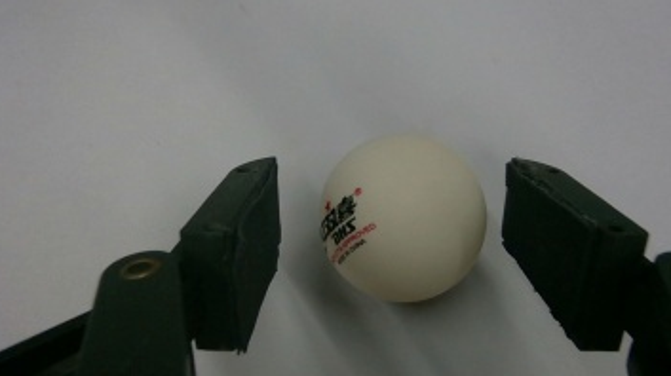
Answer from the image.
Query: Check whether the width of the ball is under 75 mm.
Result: Yes.
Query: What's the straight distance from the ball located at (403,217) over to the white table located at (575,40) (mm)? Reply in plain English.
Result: The ball and the white table are 111 mm apart.
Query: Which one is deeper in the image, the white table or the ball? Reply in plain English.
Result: Looking at the ball and the white table, the one further back is the white table.
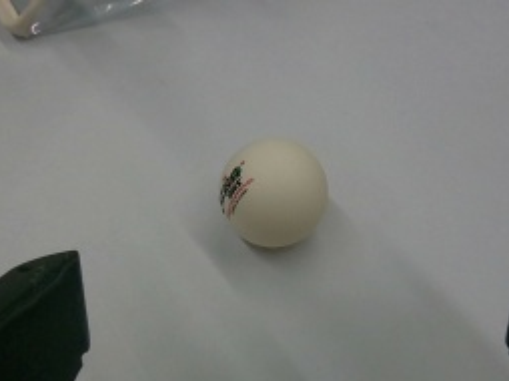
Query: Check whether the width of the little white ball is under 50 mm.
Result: Yes.
